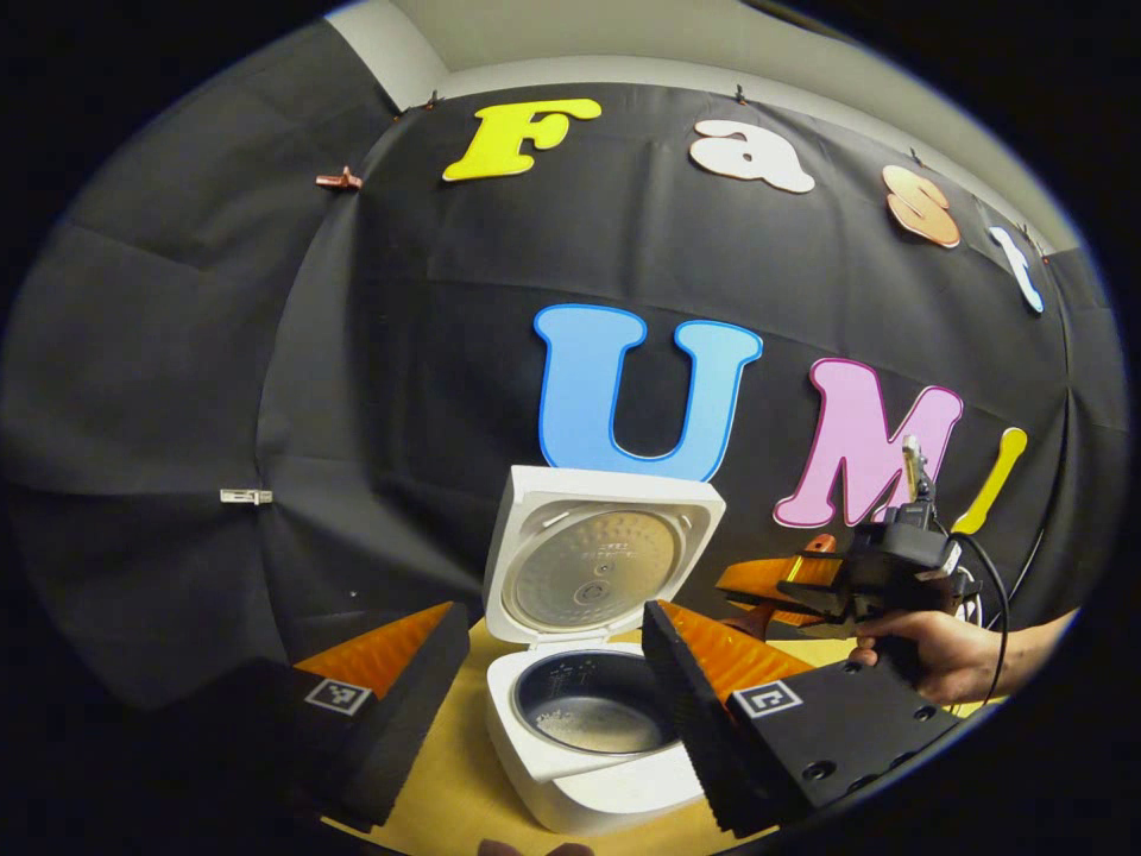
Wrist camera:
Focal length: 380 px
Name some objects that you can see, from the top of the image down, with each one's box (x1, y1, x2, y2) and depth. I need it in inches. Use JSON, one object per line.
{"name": "blue letter", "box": [534, 304, 763, 482], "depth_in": 21.4}
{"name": "pink letter", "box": [774, 358, 963, 528], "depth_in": 18.6}
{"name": "white rice cooker", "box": [485, 466, 725, 836], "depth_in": 13.8}

